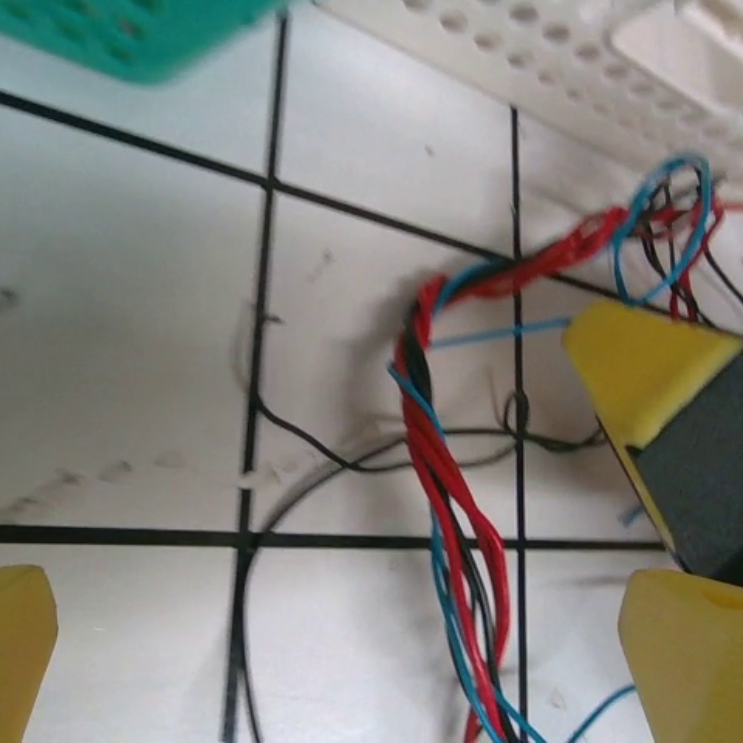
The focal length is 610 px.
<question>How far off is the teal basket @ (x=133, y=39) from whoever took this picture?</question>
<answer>The teal basket @ (x=133, y=39) has a depth from the camera of 0.135 meters.</answer>
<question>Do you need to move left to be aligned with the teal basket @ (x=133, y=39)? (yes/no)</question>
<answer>yes</answer>
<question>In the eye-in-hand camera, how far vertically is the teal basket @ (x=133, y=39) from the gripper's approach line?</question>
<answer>In the end effector's frame, the teal basket @ (x=133, y=39)'s up/down displacement from the approach line is 0.079 meters up.</answer>
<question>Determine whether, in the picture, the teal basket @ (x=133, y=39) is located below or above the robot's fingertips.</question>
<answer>The teal basket @ (x=133, y=39) appears above the robot's fingertips in the picture.</answer>
